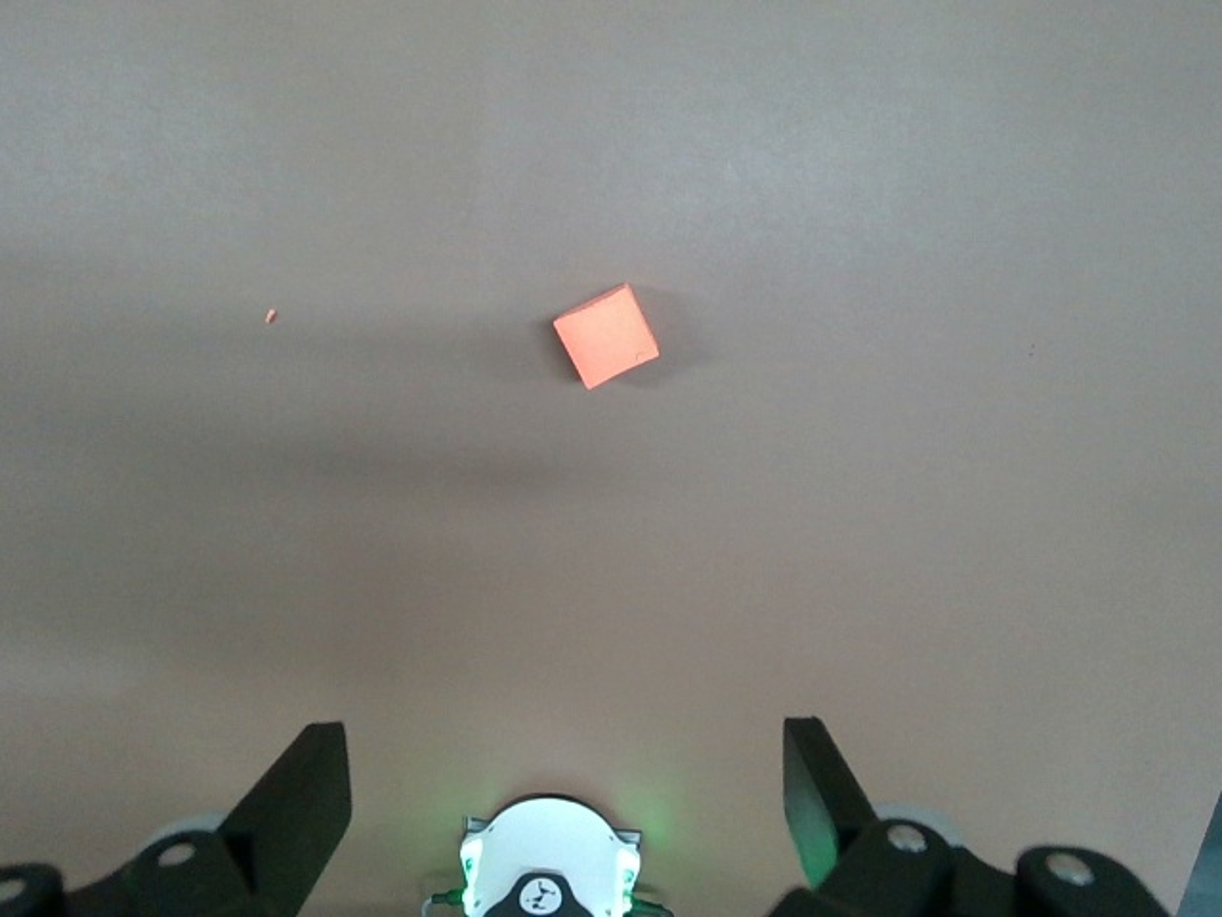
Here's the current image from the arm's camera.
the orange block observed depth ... 58.5 centimetres.
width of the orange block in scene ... 6.5 centimetres.
